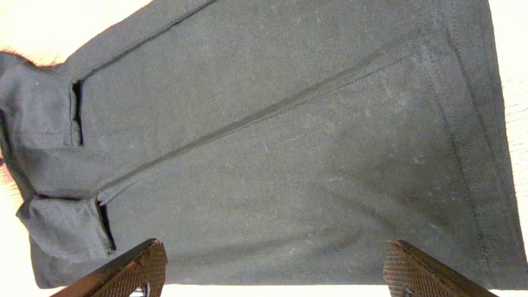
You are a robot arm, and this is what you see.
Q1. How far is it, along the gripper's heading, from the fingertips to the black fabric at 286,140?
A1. 14.8 centimetres.

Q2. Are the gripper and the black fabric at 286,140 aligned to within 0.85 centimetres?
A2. No.

